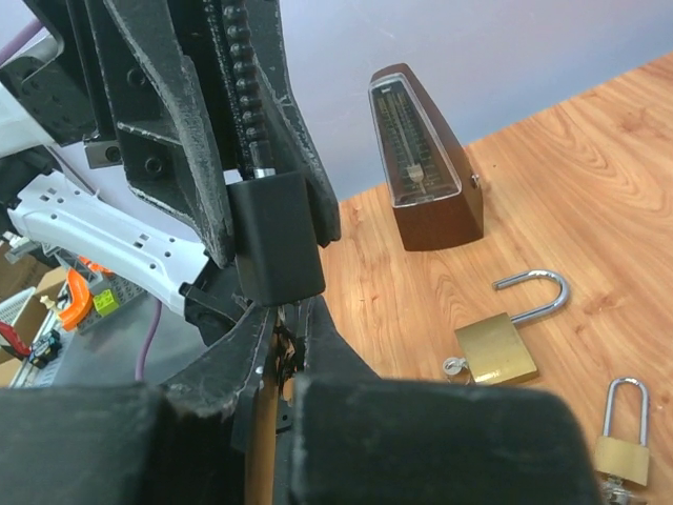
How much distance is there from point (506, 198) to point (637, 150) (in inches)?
5.50

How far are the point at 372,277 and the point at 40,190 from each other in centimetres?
37.2

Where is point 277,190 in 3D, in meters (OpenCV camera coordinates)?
(-0.014, -0.015, 0.108)

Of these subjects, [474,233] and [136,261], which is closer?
[136,261]

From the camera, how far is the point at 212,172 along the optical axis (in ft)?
0.357

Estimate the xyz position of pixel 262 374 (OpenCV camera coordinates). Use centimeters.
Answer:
(-1.4, 2.3, 8.3)

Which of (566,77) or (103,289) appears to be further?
(103,289)

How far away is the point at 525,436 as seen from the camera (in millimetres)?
33

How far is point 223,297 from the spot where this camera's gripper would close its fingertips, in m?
0.290

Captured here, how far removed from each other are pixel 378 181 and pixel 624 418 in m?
0.487

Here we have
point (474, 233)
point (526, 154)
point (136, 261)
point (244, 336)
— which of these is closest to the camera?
point (244, 336)

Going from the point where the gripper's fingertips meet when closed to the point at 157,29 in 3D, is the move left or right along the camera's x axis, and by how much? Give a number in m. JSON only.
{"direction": "left", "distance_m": 0.032}

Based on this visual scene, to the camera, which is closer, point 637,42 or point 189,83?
point 189,83

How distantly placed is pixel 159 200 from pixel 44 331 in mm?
849

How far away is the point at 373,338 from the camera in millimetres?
487

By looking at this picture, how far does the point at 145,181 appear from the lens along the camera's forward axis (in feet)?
0.515

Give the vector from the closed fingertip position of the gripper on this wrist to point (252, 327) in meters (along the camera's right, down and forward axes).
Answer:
(-0.003, 0.001, -0.040)

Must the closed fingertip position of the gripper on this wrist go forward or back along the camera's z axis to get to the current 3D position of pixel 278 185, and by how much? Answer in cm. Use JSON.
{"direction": "back", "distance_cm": 4.0}

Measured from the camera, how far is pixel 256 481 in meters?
0.073

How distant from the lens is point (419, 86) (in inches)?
18.15

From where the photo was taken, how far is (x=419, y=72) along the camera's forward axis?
639 mm

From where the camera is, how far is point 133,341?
2.226 ft

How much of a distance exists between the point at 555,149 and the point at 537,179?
56mm

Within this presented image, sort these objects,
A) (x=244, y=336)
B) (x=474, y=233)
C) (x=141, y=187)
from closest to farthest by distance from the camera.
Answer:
(x=244, y=336), (x=141, y=187), (x=474, y=233)

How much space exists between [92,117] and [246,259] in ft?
0.635

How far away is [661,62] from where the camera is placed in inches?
23.39

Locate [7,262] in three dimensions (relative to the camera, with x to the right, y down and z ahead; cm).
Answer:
(-205.6, 6.3, 265.9)
